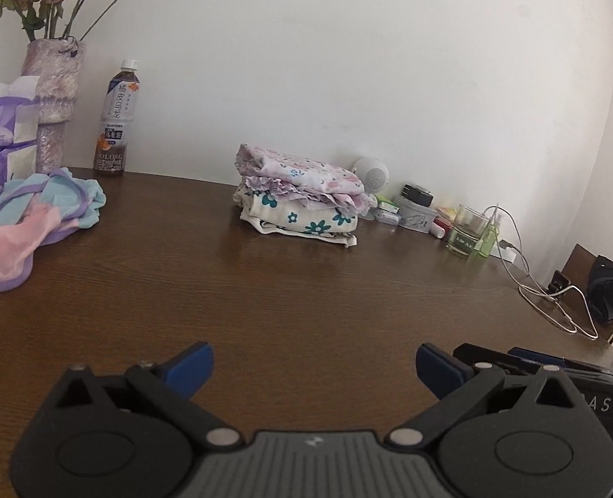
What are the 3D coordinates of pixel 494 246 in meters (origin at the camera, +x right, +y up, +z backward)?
(0.542, 0.017, -0.788)

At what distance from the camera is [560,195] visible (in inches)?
39.56

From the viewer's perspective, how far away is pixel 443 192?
0.804 m

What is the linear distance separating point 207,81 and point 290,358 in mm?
524

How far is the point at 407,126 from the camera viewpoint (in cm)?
68.3

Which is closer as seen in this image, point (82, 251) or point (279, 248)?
point (82, 251)

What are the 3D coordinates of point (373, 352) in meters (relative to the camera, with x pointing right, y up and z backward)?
(0.057, -0.088, -0.252)

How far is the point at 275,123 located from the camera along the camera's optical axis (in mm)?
594

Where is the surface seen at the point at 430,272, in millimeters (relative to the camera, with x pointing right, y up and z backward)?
(205, -37, -489)

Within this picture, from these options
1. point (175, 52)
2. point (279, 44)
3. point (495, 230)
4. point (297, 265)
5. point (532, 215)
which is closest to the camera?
point (297, 265)

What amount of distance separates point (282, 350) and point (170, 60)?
0.546 metres

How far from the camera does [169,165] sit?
560mm

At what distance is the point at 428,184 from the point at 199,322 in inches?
28.40

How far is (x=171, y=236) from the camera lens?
1.103 feet

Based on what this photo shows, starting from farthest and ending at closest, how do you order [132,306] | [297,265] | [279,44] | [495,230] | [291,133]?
[495,230] > [291,133] > [279,44] > [297,265] > [132,306]

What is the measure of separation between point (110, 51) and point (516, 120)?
42.65 inches

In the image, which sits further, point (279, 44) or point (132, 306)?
point (279, 44)

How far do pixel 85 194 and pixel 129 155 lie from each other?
0.254 metres

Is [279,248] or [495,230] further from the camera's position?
[495,230]

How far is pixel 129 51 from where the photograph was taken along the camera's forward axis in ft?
1.400

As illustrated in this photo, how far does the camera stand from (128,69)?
408 millimetres

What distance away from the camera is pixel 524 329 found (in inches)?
15.60

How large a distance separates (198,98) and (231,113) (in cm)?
7.4
